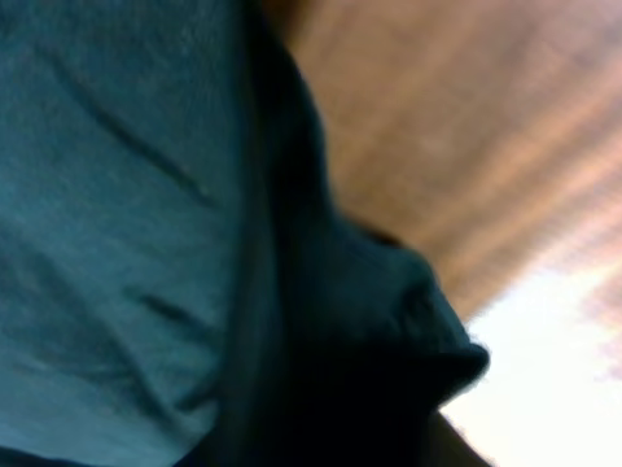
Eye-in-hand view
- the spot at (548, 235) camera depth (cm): 6.0
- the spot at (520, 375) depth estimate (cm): 8.3
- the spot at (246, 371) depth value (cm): 10.0
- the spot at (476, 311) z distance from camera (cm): 7.4
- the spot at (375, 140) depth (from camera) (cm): 6.0
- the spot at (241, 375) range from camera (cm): 10.2
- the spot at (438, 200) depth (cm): 6.3
